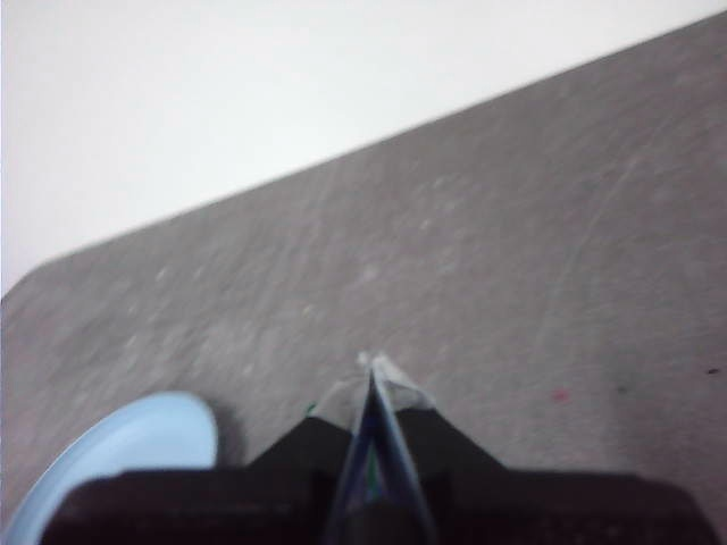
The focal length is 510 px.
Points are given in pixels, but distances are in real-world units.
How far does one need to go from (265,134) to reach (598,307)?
0.582m

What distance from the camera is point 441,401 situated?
0.369m

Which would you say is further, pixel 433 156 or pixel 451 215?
pixel 433 156

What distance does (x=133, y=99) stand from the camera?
77.5 cm

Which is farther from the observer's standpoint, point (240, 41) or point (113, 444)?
point (240, 41)

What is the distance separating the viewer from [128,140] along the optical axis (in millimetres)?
819

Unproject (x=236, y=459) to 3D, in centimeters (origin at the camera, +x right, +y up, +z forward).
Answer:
(-10.8, -15.0, 40.9)

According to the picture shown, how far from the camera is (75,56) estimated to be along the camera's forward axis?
2.438 ft

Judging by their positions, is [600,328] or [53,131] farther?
[53,131]

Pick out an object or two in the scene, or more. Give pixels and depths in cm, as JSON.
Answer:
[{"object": "plate", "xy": [126, 455], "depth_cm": 45.8}]

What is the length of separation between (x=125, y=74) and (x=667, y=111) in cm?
71.1

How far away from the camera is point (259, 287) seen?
59.4cm

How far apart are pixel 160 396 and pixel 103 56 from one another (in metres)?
0.537

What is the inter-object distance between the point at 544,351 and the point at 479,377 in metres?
0.049

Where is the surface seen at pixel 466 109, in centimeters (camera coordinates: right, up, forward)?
(13.3, 23.0, 73.0)

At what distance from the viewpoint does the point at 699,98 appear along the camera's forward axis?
1.689 ft

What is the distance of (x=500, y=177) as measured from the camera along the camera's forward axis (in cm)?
55.7

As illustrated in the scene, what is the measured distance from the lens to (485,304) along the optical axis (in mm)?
422
